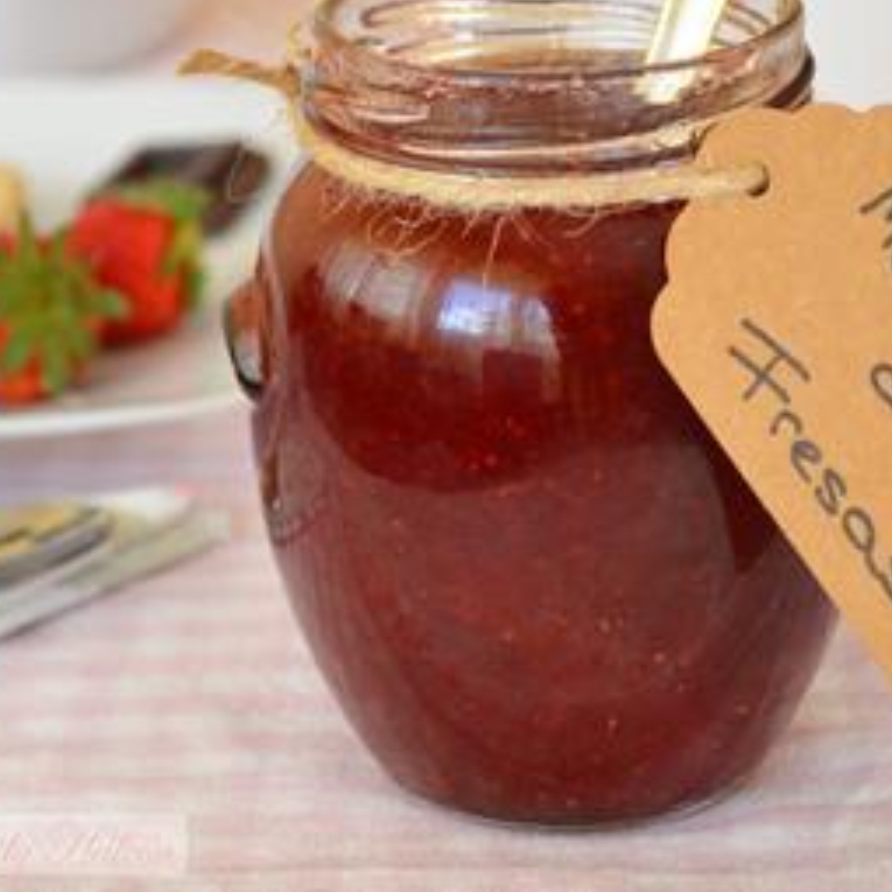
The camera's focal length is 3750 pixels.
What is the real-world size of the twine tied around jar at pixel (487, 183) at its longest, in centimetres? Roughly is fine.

7

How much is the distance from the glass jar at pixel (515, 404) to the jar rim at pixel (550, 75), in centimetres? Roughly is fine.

4

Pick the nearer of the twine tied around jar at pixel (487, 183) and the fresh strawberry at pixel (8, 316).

twine tied around jar

